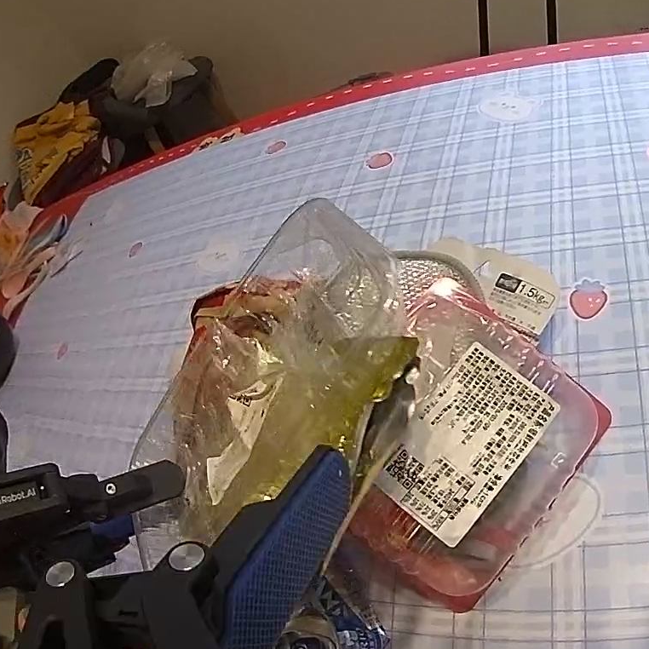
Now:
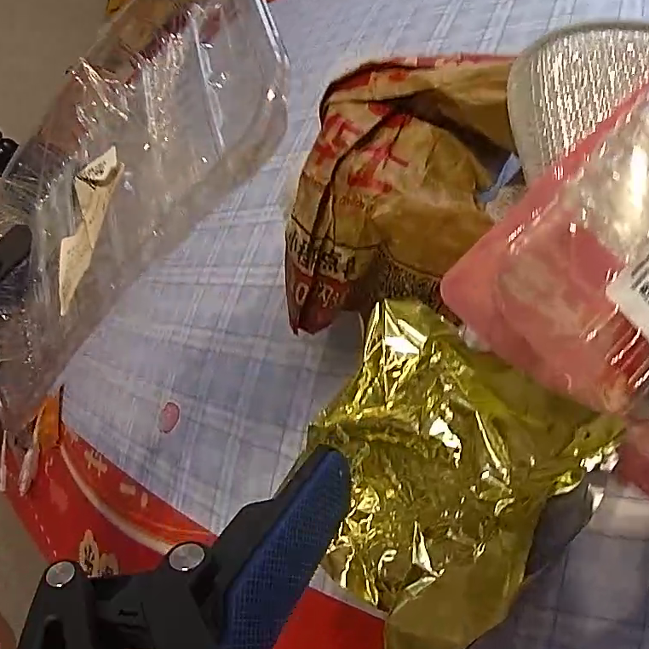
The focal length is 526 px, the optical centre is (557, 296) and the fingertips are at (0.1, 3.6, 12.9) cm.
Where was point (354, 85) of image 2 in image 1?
[214, 304]
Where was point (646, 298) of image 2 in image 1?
[390, 474]
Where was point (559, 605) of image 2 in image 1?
out of view
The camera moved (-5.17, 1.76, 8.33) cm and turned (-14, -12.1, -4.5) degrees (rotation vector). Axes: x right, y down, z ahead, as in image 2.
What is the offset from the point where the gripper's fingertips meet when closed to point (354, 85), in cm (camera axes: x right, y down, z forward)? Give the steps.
Same point in image 1: (214, 304)
Lens distortion: too large to triangulate
Depth ~ 21.4 cm
Right of the camera ~ -9.3 cm
Down from the camera ~ -9.6 cm
Offset = (right, down, depth) - fingertips = (-9.3, -9.6, 21.4) - (0.1, 3.6, 12.9) = (-9.4, -13.2, 8.5) cm
Between the fingers? no
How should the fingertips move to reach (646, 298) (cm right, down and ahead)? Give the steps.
Same point in image 1: (390, 474)
Lens distortion: too large to triangulate
Depth ~ 14.5 cm
Right of the camera = (x - centre x) * depth / focal length = (646 - 557) * 14.5 / 526 = 2.5 cm
Down from the camera = (y - centre y) * depth / focal length = (298 - 296) * 14.5 / 526 = 0.1 cm
Offset = (right, down, depth) - fingertips = (2.5, 0.1, 14.5) - (0.1, 3.6, 12.9) = (2.4, -3.5, 1.6) cm
Between the fingers? no
